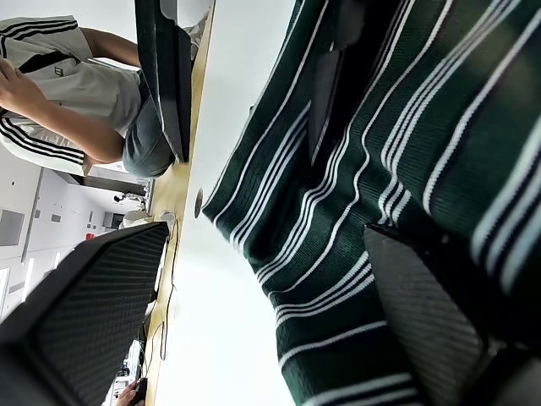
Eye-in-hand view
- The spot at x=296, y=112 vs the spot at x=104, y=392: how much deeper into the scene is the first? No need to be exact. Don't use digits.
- Seventy-three millimetres
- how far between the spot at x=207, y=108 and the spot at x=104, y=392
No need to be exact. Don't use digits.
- Four hundred sixty-six millimetres
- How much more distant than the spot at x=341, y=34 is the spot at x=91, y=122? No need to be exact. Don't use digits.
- Six hundred ninety-four millimetres
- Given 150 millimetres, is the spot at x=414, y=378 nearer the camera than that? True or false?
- True
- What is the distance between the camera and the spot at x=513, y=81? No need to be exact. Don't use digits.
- Sixty-three millimetres
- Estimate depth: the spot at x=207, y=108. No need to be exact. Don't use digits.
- Four hundred fifty-nine millimetres
